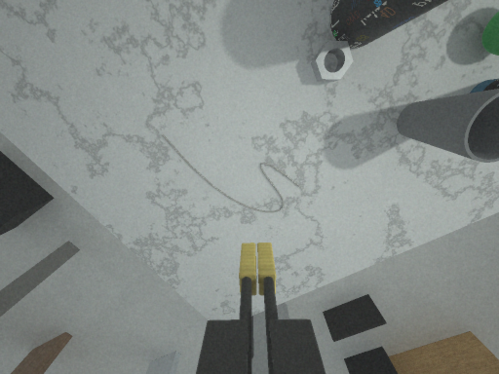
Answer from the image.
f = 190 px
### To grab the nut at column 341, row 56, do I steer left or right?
right

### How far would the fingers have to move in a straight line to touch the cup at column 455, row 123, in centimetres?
23.1

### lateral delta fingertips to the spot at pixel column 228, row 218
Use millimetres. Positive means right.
-44

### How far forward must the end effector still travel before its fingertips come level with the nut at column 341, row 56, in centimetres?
18.1

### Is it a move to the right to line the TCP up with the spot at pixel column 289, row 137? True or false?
True

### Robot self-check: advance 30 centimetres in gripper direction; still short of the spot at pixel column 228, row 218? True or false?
False

